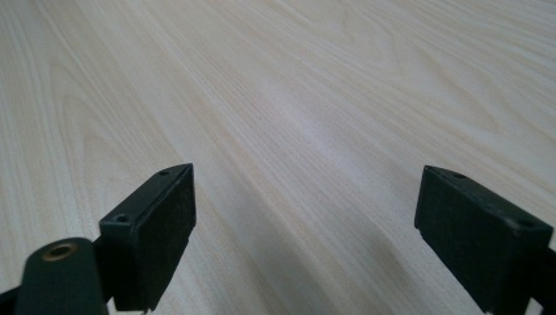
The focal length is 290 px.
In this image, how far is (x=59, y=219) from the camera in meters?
0.142

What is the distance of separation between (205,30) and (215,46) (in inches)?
0.79

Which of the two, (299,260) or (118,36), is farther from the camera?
(118,36)

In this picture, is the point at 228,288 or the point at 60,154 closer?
the point at 228,288

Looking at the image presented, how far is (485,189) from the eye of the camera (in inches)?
2.94

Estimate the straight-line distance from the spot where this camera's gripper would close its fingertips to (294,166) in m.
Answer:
0.031

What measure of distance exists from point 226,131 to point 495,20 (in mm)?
181

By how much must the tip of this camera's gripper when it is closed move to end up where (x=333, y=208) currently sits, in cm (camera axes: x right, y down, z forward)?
(1.7, 1.7, 1.8)

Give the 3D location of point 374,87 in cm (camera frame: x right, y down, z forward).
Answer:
(5.5, -4.0, 16.2)

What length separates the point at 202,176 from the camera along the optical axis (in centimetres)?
14.5

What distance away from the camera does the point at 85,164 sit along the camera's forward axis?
15.7 cm

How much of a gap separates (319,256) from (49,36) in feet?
0.849

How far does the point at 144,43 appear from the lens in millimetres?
203

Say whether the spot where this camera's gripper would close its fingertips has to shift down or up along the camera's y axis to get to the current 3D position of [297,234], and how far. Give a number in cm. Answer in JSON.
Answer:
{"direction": "down", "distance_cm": 2.8}

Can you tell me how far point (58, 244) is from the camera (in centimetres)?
6.0

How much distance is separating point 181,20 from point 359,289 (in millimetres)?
210

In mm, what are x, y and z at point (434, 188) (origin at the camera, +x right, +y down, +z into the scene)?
(47, 9, 84)

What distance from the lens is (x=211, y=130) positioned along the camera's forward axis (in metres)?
0.159

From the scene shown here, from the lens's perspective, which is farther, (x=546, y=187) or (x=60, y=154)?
(x=60, y=154)

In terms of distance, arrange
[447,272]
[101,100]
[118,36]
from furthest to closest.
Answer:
[118,36] → [101,100] → [447,272]

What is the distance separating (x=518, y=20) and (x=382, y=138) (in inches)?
4.91

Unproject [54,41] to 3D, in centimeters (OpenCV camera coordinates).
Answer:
(-17.1, -8.9, 21.7)

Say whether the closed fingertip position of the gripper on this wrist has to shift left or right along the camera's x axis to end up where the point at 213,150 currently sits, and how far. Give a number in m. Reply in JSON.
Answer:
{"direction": "left", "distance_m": 0.043}

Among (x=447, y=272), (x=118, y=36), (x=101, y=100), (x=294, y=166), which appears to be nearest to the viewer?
(x=447, y=272)

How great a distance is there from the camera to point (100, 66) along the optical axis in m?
0.196

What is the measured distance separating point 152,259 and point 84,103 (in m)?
0.158

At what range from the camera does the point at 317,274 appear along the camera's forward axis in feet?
0.385
